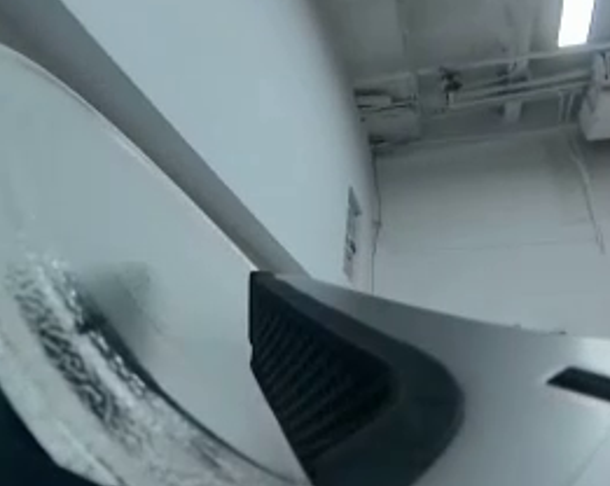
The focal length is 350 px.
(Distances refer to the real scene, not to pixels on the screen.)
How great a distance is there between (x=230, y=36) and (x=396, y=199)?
2550mm

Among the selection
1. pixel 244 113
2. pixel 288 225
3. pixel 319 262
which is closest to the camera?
pixel 244 113

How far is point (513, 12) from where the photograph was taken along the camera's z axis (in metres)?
2.063

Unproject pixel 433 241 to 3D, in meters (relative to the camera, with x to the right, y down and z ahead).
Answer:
(1.015, 0.021, 2.985)

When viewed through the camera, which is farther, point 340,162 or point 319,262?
point 340,162

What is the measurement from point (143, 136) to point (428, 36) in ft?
7.698

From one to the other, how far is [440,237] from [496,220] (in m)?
0.459

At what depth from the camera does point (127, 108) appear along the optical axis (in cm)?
62.2

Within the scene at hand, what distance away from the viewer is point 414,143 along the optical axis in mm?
3318

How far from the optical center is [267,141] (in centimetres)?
113.5

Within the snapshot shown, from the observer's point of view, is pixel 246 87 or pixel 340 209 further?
pixel 340 209

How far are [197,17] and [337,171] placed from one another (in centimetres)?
139.9

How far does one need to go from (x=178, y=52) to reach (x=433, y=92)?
2455mm

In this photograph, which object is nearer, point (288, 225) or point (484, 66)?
point (288, 225)

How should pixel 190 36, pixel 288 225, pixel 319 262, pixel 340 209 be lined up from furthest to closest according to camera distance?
1. pixel 340 209
2. pixel 319 262
3. pixel 288 225
4. pixel 190 36

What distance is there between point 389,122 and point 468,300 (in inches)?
59.75

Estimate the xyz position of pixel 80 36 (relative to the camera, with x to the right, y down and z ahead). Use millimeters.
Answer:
(-367, -331, 434)

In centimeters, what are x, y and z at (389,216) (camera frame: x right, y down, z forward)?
(71.6, -21.0, 318.0)

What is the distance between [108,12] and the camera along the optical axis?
1.506 ft

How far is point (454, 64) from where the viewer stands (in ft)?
8.263

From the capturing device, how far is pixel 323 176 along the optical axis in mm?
1776

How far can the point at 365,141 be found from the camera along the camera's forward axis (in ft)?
9.824

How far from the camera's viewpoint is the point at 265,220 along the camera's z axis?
3.755 feet
